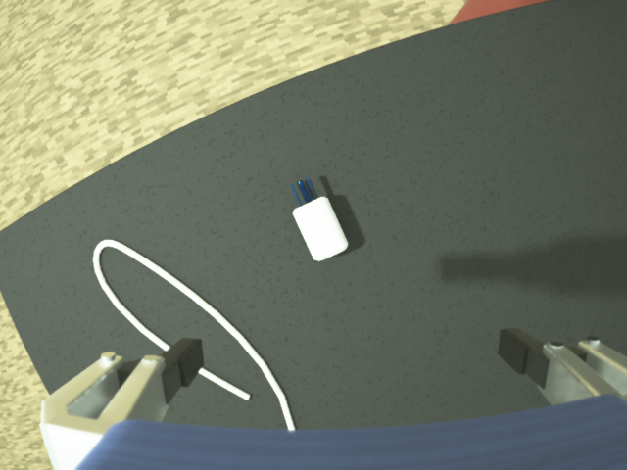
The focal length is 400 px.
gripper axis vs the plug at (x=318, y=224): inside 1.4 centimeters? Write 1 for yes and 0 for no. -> 0
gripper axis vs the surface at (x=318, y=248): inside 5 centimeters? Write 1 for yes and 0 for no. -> 1
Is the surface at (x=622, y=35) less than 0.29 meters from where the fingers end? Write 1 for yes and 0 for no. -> 0
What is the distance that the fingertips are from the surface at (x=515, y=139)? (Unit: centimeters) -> 28.2 centimeters
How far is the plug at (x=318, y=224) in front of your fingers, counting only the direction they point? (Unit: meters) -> 0.170 meters
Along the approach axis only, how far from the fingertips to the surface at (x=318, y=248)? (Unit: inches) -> 6.7 inches
